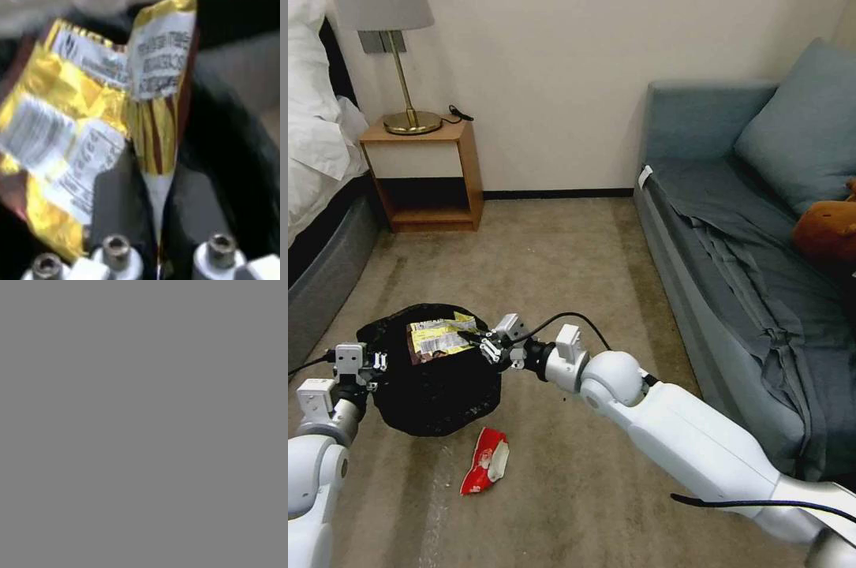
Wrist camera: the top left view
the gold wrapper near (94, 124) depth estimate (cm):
17.0
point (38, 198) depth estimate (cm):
15.9
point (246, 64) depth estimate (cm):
105.6
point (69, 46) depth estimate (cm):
19.3
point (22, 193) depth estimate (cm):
16.2
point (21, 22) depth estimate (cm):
67.5
